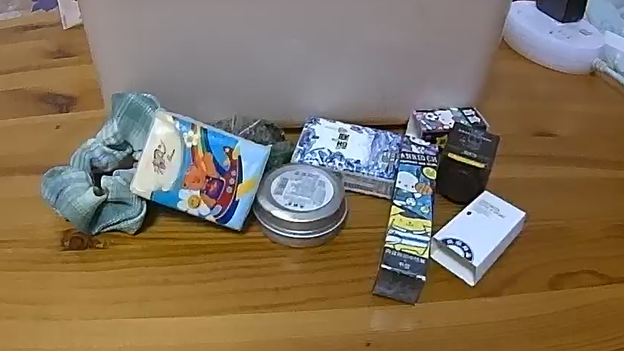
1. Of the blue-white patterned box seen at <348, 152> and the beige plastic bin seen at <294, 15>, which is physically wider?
the beige plastic bin
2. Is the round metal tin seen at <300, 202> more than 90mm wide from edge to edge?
no
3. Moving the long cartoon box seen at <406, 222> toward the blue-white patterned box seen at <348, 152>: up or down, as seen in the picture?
up
